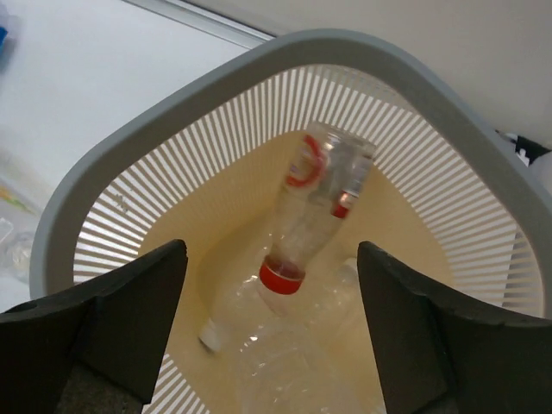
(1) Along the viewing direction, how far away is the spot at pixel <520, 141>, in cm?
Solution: Roughly 56.3 cm from the viewpoint.
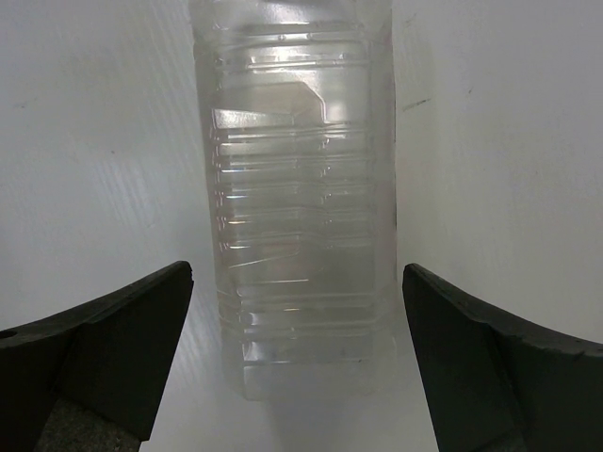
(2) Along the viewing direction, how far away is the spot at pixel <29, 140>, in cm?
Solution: Roughly 21.3 cm from the viewpoint.
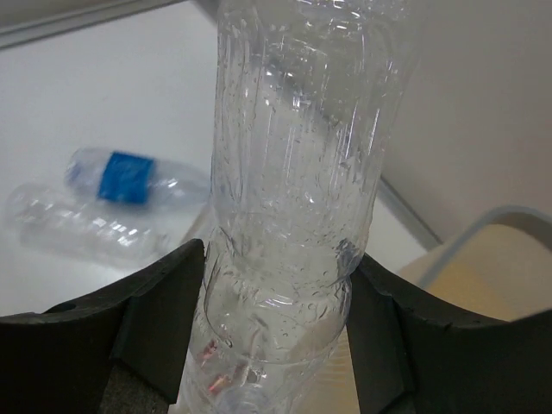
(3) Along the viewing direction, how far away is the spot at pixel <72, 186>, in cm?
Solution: Roughly 49.0 cm from the viewpoint.
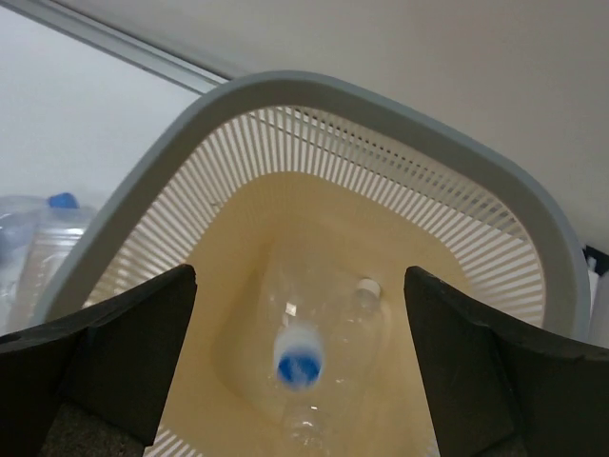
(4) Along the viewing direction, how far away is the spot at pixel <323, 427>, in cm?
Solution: Roughly 41.4 cm from the viewpoint.
